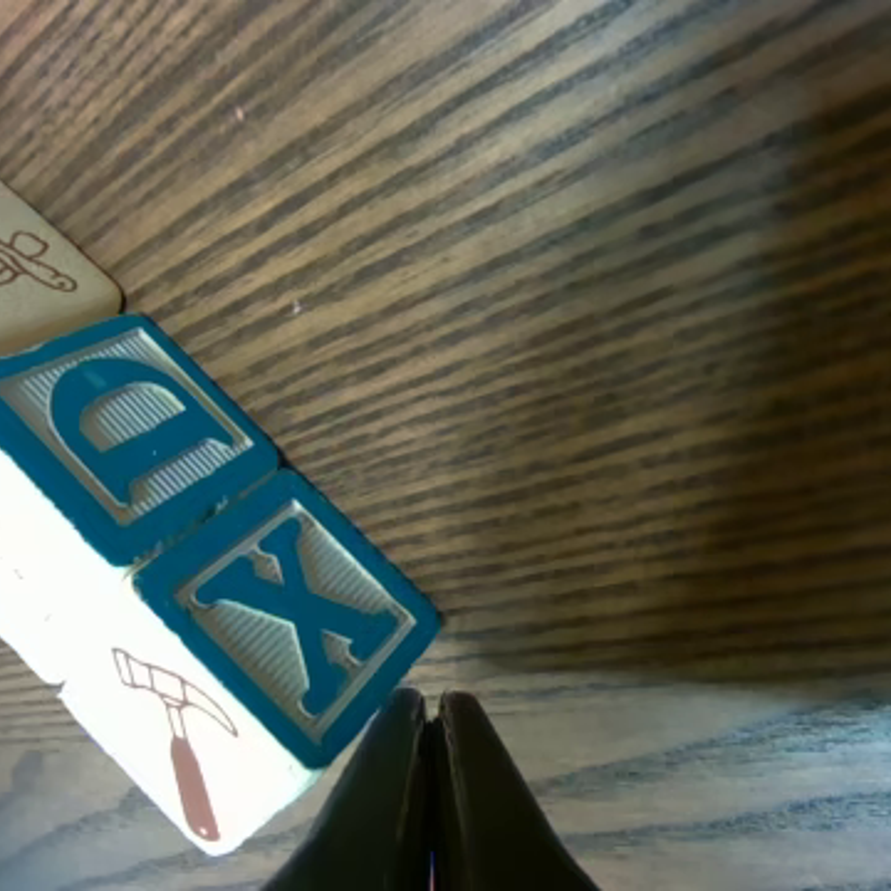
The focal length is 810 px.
> Find the left/right offset of the blue-faced block at pixel x=295, y=610 relative to the tips of the gripper. Tell me briefly.
About 1.5 cm to the left.
> camera image wise should i go up or down to be aiming at the blue-faced block at pixel x=295, y=610
Tell me briefly.
Move up in the image.
> how far ahead of the gripper tips is the blue-faced block at pixel x=295, y=610 along its axis
Tell me briefly.
I'd say 0.6 cm.
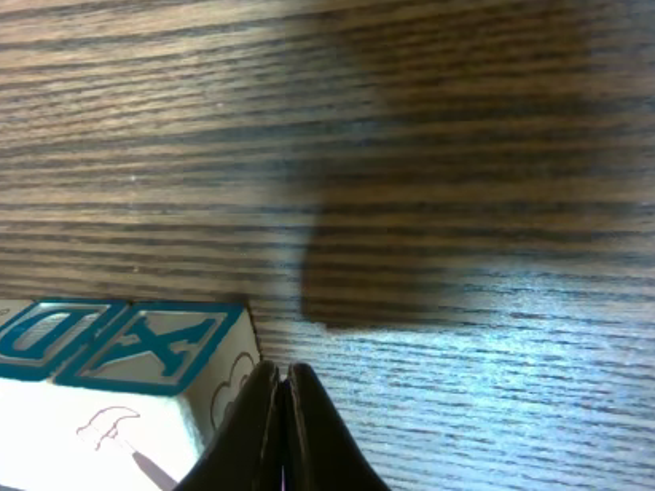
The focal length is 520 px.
> Find the left/right offset of the white cube relative to the tips of the gripper. Tell me briefly.
About 4.2 cm to the left.
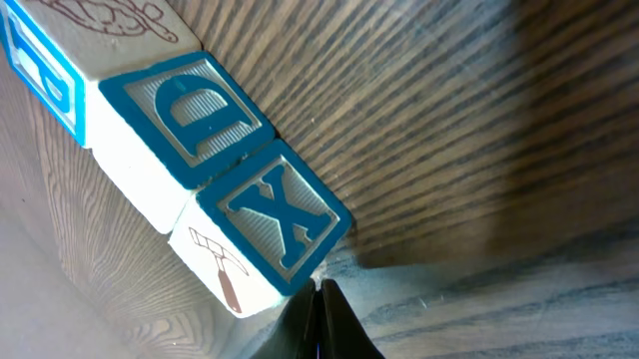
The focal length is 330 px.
> Find the left/right offset of the pale block at pixel x=267, y=210 relative to the tips of the gripper. Tell me briefly.
About 1.1 cm to the left.
